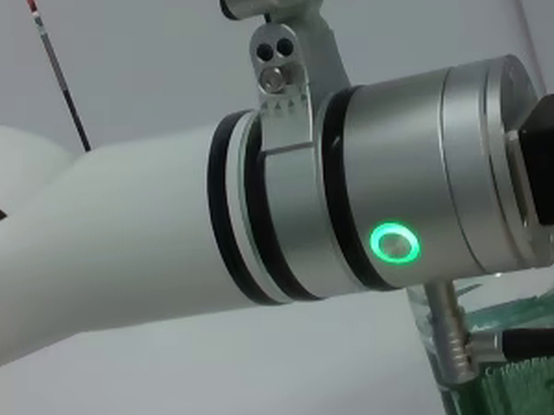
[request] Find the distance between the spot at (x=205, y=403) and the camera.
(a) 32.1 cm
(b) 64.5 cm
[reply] (b) 64.5 cm
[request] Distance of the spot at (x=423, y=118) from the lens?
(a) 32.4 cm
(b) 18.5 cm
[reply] (a) 32.4 cm
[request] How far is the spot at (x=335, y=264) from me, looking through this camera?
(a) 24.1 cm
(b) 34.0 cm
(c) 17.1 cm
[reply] (b) 34.0 cm
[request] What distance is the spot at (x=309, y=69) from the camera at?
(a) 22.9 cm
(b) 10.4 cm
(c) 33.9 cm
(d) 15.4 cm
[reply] (c) 33.9 cm
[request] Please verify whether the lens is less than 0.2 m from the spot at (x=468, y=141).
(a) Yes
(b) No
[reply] (b) No
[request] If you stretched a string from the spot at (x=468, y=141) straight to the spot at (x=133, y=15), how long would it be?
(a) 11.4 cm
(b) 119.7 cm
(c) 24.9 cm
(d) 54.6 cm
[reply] (d) 54.6 cm
